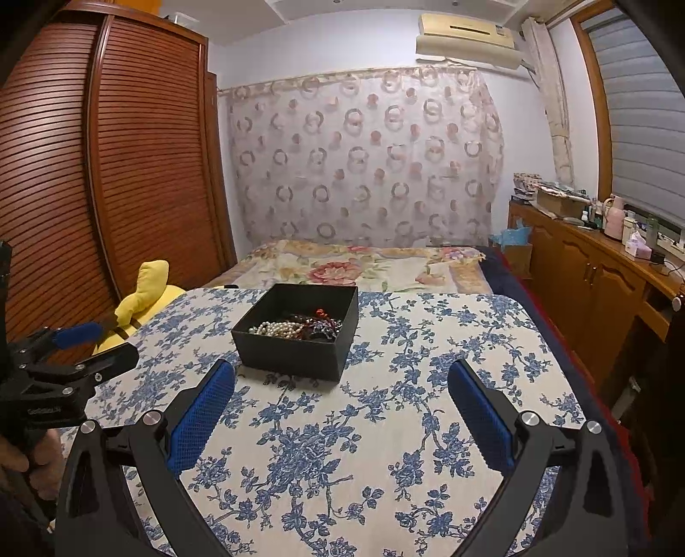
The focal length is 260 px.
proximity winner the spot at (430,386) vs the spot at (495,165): The spot at (430,386).
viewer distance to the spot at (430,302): 41.8 cm.
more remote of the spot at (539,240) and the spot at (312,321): The spot at (539,240).
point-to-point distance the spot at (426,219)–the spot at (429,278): 109.2 cm.
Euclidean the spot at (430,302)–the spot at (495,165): 198.0 cm.
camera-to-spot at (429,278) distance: 113.8 cm.
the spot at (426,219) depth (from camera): 204.7 cm.
